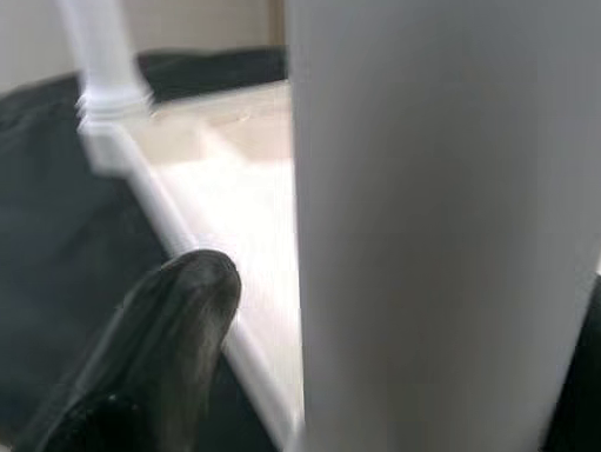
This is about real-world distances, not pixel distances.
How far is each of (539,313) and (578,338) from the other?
0.42 inches

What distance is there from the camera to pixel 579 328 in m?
0.06

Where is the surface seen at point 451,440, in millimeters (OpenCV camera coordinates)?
(20, 28, 62)

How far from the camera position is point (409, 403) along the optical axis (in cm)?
6.2

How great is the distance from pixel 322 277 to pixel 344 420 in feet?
0.07

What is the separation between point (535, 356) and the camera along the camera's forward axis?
6.1cm

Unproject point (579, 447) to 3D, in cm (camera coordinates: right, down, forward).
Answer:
(3.7, 2.9, 6.3)

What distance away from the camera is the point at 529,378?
0.201 ft

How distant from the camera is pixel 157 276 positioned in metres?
0.08

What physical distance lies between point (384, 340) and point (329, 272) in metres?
0.01

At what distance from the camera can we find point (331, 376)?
0.235 ft

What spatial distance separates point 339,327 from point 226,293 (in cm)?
2.5

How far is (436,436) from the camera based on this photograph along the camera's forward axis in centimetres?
6.2

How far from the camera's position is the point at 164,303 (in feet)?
0.23

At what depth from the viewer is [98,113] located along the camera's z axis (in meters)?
0.40

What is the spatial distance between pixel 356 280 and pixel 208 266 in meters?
0.03

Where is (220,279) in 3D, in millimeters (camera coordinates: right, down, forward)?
(-14, 9, 82)
